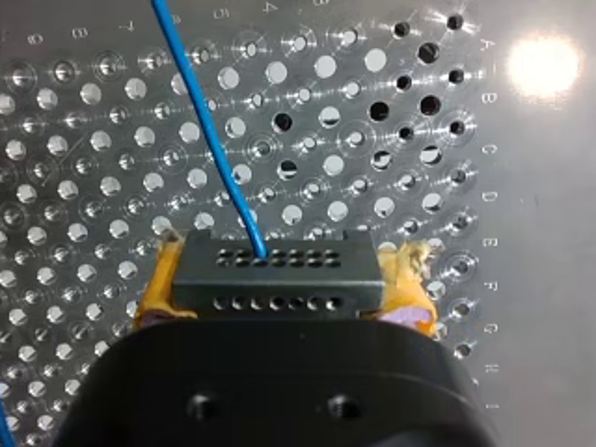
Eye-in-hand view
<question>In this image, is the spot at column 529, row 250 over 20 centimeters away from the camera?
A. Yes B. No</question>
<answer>A</answer>
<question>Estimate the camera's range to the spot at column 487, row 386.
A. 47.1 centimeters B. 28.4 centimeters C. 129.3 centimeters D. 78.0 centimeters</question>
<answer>B</answer>
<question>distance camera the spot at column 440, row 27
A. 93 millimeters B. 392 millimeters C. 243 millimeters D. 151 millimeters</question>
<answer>C</answer>
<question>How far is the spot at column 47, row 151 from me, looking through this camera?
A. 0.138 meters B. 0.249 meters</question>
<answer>B</answer>
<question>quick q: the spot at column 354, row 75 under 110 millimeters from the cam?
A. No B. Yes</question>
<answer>A</answer>
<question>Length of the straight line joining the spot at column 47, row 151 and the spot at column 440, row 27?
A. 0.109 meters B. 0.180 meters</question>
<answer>B</answer>
